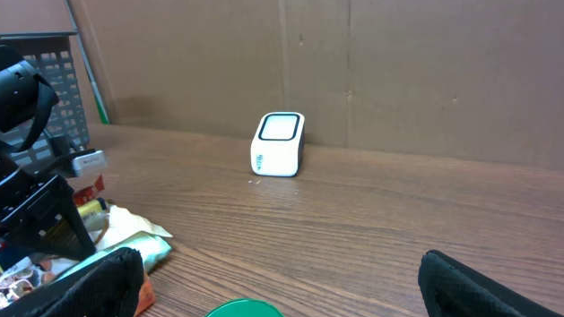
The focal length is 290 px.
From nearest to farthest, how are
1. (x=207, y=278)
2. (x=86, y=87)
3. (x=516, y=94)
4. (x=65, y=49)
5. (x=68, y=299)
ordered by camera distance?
1. (x=68, y=299)
2. (x=207, y=278)
3. (x=516, y=94)
4. (x=65, y=49)
5. (x=86, y=87)

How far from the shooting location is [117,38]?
82.0 centimetres

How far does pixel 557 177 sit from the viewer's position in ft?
1.57

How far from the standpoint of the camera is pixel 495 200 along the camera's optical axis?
0.43 metres

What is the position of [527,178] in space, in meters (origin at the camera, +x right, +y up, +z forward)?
(0.410, -0.034, 0.480)

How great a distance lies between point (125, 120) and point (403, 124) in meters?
0.86

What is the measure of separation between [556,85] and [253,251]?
53.0 cm

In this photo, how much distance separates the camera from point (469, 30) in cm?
47.1

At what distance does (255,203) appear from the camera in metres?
0.47

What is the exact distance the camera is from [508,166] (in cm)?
52.2

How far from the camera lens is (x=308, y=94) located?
63.6 centimetres

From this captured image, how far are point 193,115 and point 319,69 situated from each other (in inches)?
15.55

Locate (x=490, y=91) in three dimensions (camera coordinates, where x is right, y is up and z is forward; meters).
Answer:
(0.357, 0.114, 0.494)

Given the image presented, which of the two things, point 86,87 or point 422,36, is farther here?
point 86,87

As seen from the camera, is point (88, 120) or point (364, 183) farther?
point (88, 120)

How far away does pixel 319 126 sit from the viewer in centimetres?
65.8

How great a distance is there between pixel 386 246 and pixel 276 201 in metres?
0.18

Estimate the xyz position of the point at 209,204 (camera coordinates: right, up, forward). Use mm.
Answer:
(-118, -75, 475)

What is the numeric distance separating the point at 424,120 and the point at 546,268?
311 millimetres

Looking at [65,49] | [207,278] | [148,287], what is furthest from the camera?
[65,49]

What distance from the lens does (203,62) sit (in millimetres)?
723

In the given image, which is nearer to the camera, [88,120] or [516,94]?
[516,94]

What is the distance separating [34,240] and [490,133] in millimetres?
676
